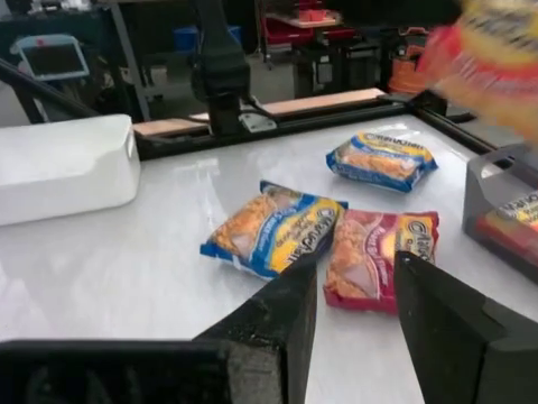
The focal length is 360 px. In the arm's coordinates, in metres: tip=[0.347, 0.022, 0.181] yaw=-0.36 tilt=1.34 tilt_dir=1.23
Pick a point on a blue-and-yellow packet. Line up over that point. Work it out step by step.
Blue-and-yellow packet: pixel (280, 228)
Where the gripper would land: below the image
Offset right in the image: about -0.064 m
Offset up in the image: about 0.224 m
Image right, in the arm's axes = (cos(yaw), sin(yaw)) = (cos(-0.36), sin(-0.36)) = (0.936, -0.352)
Image up, in the arm's axes = (-sin(yaw), cos(yaw)) = (0.352, 0.936)
Move = offset right * image right + offset up * image up = -0.064 * (0.936, -0.352) + 0.224 * (0.352, 0.936) = (0.019, 0.232) m
New position = tip + move = (0.347, 0.022) + (0.019, 0.232) = (0.366, 0.254) m
Distance to move = sqrt(0.019^2 + 0.232^2) = 0.233 m
Lined up before moving (within 0.02 m)? 0.233 >= 0.02, so no
